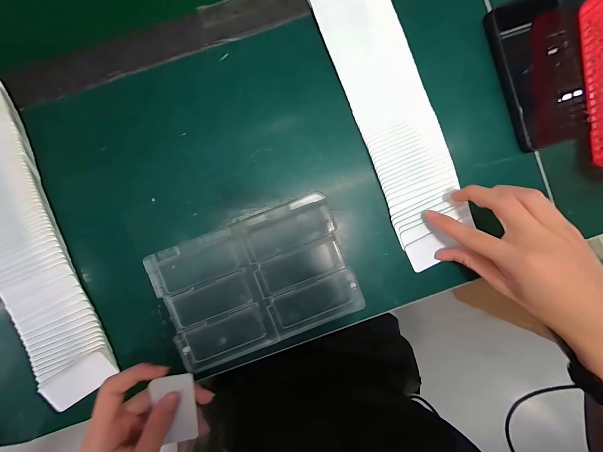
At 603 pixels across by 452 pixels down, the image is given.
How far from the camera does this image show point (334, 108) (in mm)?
291

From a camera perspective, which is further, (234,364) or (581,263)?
(234,364)

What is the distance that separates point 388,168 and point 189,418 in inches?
12.82

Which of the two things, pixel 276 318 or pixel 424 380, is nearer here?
pixel 276 318

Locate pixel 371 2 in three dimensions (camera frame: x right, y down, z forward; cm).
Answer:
(7.5, -24.0, 28.3)

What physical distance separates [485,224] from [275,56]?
0.963 ft

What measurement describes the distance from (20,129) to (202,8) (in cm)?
23.5

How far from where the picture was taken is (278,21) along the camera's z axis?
29.2 cm

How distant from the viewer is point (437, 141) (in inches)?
11.32

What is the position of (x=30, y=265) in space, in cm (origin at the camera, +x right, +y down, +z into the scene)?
(-28.1, 4.1, 27.3)

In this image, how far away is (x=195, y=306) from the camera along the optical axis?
0.913ft

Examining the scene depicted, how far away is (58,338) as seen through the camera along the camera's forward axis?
0.907 feet

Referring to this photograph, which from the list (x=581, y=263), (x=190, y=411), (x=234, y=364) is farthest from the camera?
(x=234, y=364)

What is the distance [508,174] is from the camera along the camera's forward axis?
0.308 meters

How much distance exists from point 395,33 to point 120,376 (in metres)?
0.431

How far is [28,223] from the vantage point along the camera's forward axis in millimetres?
268

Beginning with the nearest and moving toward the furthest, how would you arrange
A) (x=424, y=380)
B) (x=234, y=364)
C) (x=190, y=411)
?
(x=190, y=411)
(x=234, y=364)
(x=424, y=380)

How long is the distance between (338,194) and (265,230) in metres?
0.091

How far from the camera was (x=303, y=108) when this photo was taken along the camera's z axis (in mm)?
292

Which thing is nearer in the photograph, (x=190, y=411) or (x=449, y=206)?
(x=190, y=411)

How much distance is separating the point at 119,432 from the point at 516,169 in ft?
1.563

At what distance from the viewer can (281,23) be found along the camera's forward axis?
292 millimetres

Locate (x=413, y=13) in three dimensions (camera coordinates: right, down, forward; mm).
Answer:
(128, -243, 301)
